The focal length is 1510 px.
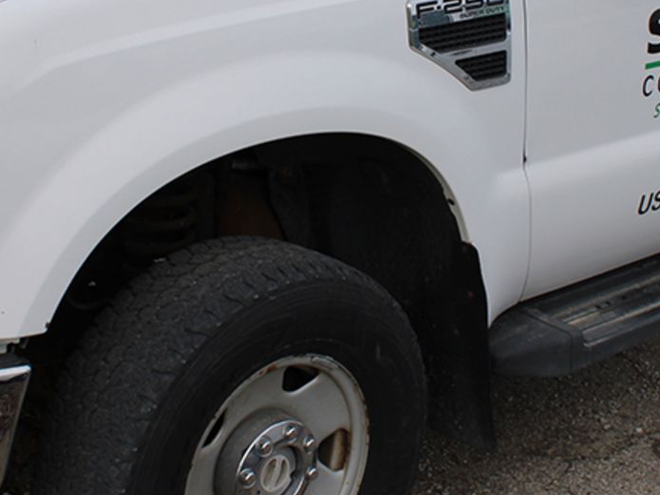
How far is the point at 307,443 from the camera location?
3.07 meters

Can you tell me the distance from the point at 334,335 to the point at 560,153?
2.71 ft

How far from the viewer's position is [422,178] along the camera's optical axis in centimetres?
326

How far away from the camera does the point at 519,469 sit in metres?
3.99

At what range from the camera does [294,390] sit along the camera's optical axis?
3092 mm

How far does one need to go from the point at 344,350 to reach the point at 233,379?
0.28 meters

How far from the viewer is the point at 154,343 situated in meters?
2.73

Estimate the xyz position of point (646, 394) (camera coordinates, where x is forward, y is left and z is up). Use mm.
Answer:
(4448, -926, -427)

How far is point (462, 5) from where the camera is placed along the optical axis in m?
3.16

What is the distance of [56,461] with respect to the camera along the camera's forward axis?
2.80m

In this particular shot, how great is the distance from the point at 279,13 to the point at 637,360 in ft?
7.31

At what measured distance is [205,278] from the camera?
2820mm

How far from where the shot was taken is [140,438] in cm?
271

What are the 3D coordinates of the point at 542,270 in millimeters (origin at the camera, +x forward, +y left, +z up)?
(3573, -502, -53)

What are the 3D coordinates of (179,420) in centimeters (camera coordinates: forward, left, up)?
(275, 27, -31)
